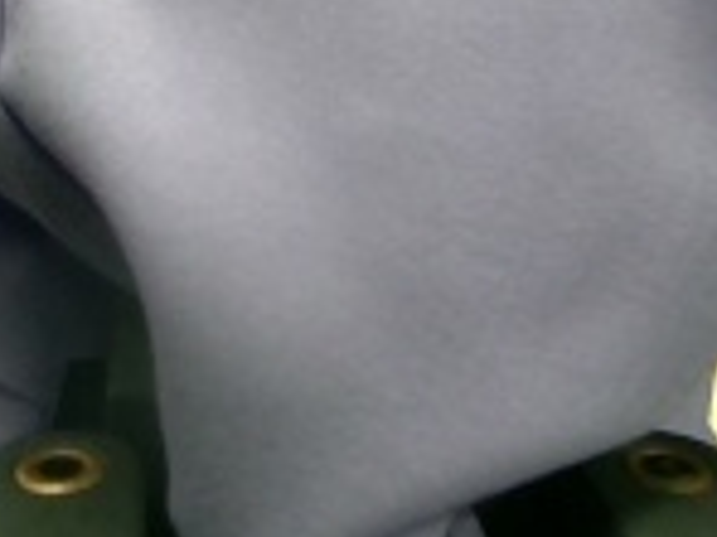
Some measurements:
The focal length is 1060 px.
<question>Find the real distance, not the image one, between the spot at (2, 495) and the spot at (593, 263). A rough figure will do.</question>
<answer>Around 0.04 m</answer>
<question>How far is the spot at (268, 297) from me, looking through this camera? A rough figure will do.</question>
<answer>Around 0.06 m</answer>
<question>Camera-to-spot at (336, 7) range? A rough figure will do.</question>
<answer>Around 0.06 m</answer>
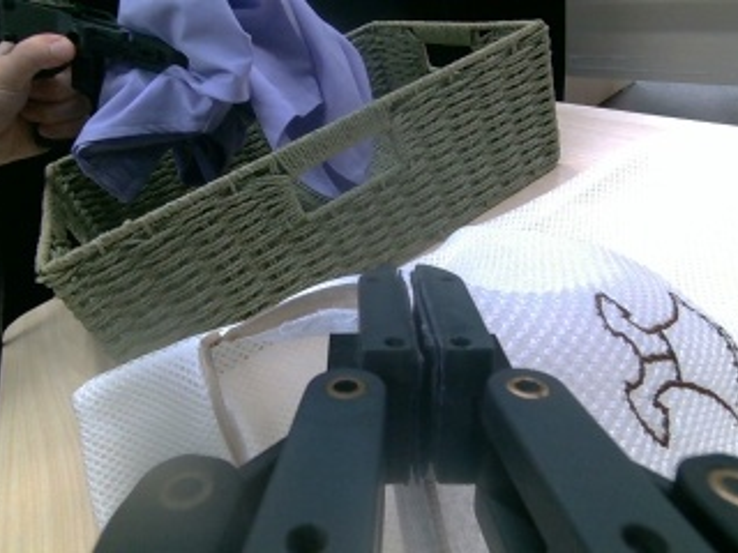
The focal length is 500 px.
<question>Find the real distance, not the image one, between the spot at (736, 95) and the spot at (437, 40). A rough figure will do.</question>
<answer>Around 1.28 m</answer>
<question>How far is the spot at (639, 84) from me, looking through this camera? A rough figure will do.</question>
<answer>Around 1.52 m</answer>
<question>Camera-to-spot at (174, 236) range? A rough figure will do.</question>
<answer>Around 0.30 m</answer>
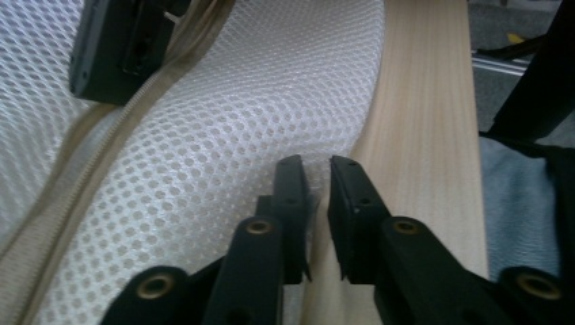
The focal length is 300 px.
<question>Find the real distance, not the image one, between the spot at (50, 22) and the spot at (240, 119). A rough figure will do.</question>
<answer>Around 0.11 m</answer>
<question>How far is the spot at (280, 38) from me, looking through this camera? A rough figure will do.</question>
<answer>Around 0.15 m</answer>
<question>Camera-to-spot at (256, 87) range? A rough figure will do.</question>
<answer>Around 0.13 m</answer>
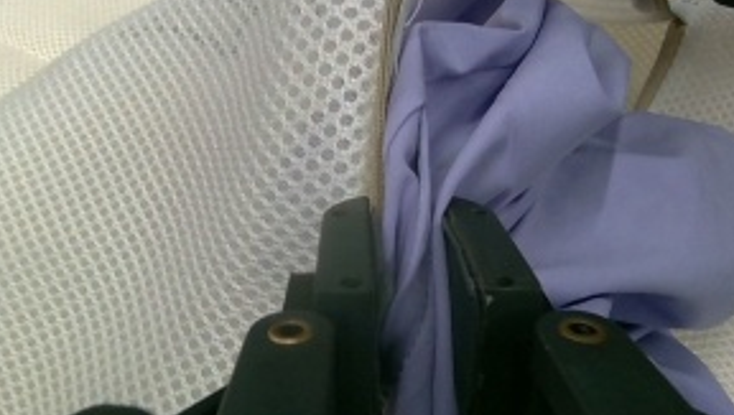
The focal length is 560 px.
<question>Find the real distance, not the image one, between the spot at (72, 1) and the spot at (82, 95). A rough figure will do.</question>
<answer>Around 0.20 m</answer>
<question>How far is the spot at (59, 215) from me, looking through this camera? A rough figure will do.</question>
<answer>Around 0.16 m</answer>
<question>Camera-to-spot at (72, 1) range? A rough figure will do.</question>
<answer>Around 0.32 m</answer>
